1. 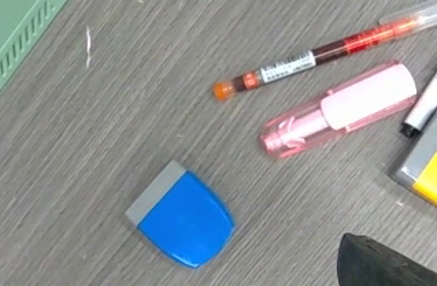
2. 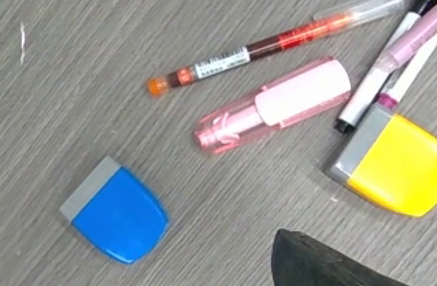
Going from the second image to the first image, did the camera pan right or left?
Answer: left
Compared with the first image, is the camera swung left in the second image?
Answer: no
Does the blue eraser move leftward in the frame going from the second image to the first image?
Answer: no
